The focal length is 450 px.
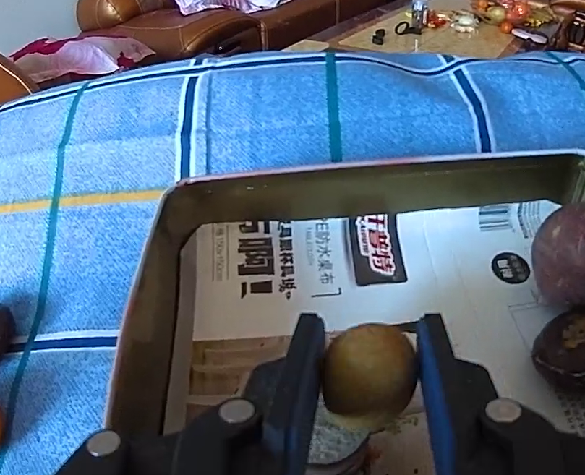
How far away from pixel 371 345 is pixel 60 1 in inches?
99.04

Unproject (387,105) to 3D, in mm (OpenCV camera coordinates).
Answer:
(48, -69, 219)

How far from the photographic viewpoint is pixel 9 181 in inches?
8.87

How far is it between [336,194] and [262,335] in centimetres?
6.8

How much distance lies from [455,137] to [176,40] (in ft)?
5.56

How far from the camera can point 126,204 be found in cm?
22.1

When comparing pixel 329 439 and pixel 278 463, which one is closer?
pixel 278 463

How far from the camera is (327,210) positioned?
7.80 inches

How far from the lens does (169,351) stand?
16.6 cm

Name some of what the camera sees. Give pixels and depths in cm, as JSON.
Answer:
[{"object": "small yellow-brown fruit", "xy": [369, 377], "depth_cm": 9.9}, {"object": "tray", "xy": [143, 344], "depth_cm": 13.9}, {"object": "blue checked cloth", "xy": [266, 127], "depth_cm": 22.4}]

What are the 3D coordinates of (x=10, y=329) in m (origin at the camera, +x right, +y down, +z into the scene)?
(-0.139, 0.045, 0.181)

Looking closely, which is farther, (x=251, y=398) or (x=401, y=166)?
(x=401, y=166)

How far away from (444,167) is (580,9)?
302.5 cm

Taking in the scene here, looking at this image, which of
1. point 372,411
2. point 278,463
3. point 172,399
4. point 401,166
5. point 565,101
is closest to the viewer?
point 278,463

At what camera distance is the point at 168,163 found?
22.5cm

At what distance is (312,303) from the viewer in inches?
7.21

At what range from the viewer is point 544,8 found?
172.6 centimetres

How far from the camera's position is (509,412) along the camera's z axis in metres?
0.07
